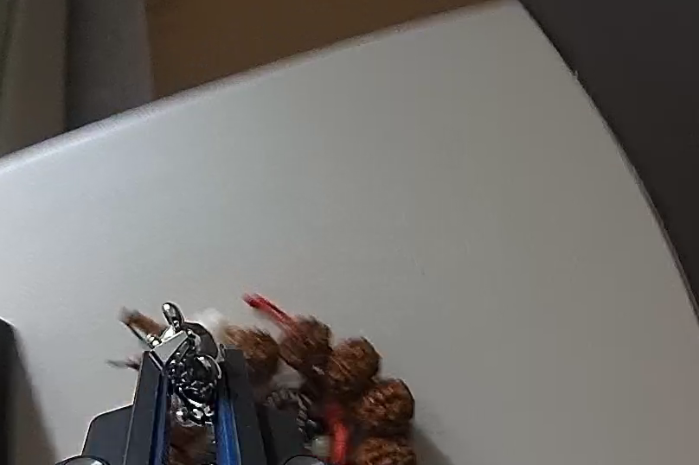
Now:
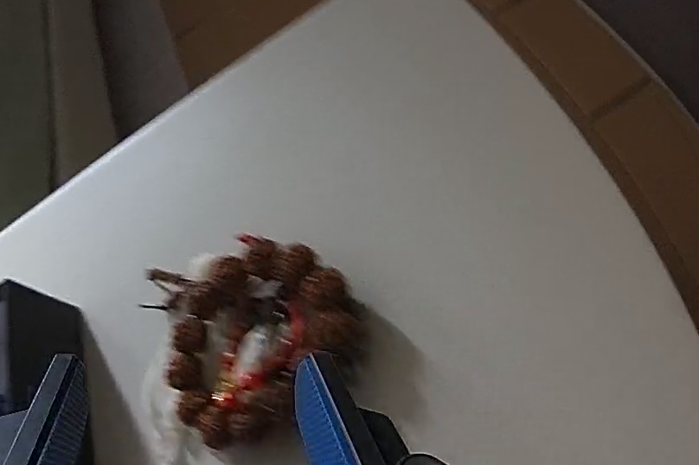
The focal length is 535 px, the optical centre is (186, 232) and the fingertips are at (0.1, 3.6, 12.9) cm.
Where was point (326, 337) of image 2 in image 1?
out of view
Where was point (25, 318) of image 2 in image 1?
out of view
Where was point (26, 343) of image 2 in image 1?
out of view
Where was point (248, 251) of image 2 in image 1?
[287, 333]
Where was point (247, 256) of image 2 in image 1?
[286, 339]
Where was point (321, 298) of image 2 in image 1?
[381, 419]
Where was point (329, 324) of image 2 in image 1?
[387, 455]
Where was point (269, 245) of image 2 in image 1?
[323, 334]
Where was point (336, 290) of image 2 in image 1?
[403, 414]
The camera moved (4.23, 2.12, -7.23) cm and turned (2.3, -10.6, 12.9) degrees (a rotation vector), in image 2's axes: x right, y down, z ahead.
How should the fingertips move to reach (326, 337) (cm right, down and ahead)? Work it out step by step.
Same point in image 1: out of view, so can't triangulate
Depth ≈ 20.0 cm
Right of the camera ≈ 5.4 cm
Down from the camera ≈ 4.1 cm
Offset = (right, down, depth) − fingertips = (5.4, 4.1, 20.0) − (0.1, 3.6, 12.9) = (5.3, 0.5, 7.1) cm
Would the fingertips close on that exact spot? no
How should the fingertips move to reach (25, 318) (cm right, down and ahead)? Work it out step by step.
Same point in image 1: out of view, so can't triangulate
Depth ≈ 28.4 cm
Right of the camera ≈ -8.9 cm
Down from the camera ≈ 4.8 cm
Offset = (right, down, depth) − fingertips = (-8.9, 4.8, 28.4) − (0.1, 3.6, 12.9) = (-9.0, 1.2, 15.5) cm
Would the fingertips close on that exact spot? no
